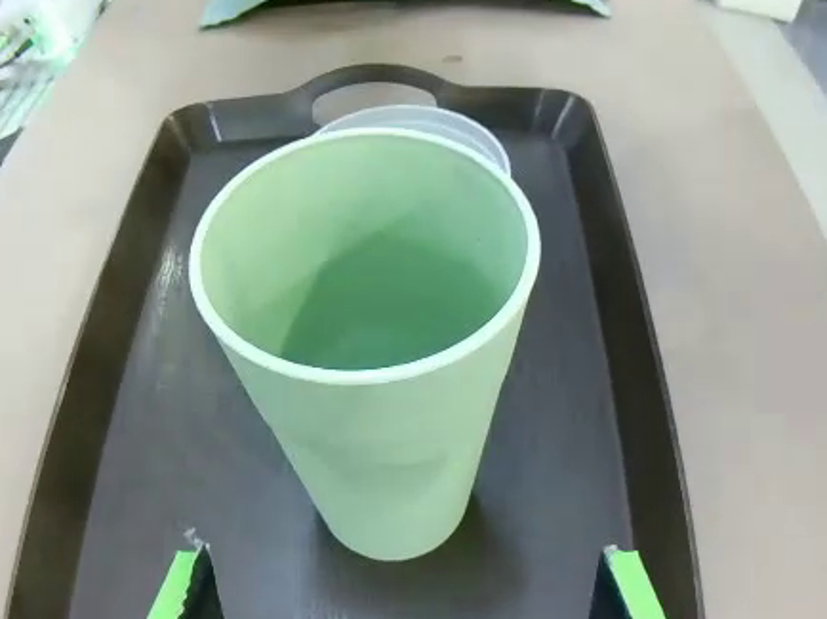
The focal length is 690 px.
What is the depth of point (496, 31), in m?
0.523
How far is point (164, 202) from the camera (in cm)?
41.1
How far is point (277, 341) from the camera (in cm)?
22.8
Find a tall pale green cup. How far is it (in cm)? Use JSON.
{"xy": [364, 261], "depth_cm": 22.7}
